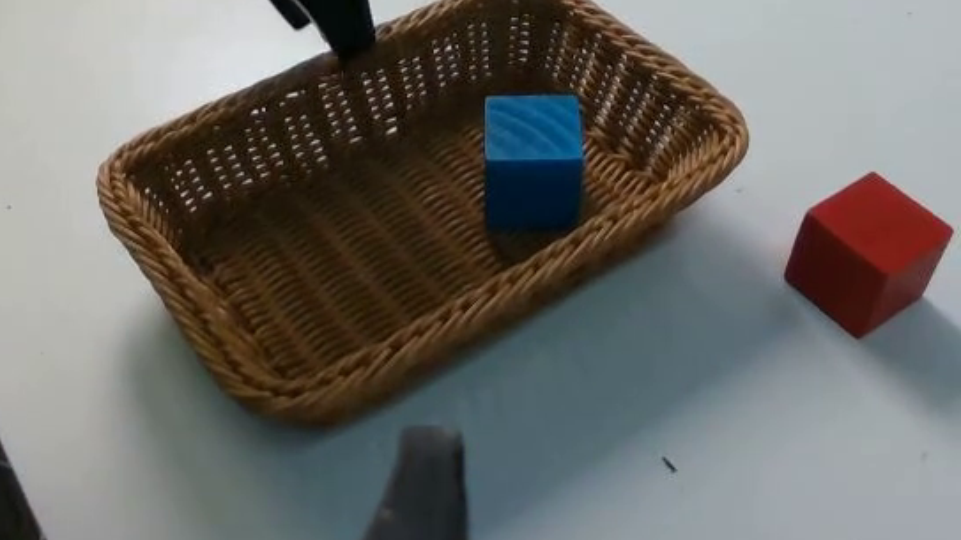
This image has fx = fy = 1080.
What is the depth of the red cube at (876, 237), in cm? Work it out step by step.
Physical size ~ 6.7 cm
Opposite edges: (823, 309), (907, 197)
Size in the image = sqrt((907 - 823)**2 + (309 - 197)**2) = 140 px
Distance = focal length * physical size / size in the image = 1080 * 6.7 / 140 = 51.7 cm
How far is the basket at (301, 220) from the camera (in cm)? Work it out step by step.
Physical size ~ 17.4 cm
Opposite edges: (359, 58), (514, 323)
Size in the image = sqrt((514 - 359)**2 + (323 - 58)**2) = 307 px
Distance = focal length * physical size / size in the image = 1080 * 17.4 / 307 = 61.2 cm
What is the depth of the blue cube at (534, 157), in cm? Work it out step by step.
Physical size ~ 7.2 cm
Opposite edges: (534, 96), (534, 231)
Size in the image = 231 - 96 = 135 px
Distance = focal length * physical size / size in the image = 1080 * 7.2 / 135 = 57.6 cm
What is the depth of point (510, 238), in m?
0.579
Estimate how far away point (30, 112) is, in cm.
67.8
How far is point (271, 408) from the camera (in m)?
0.443
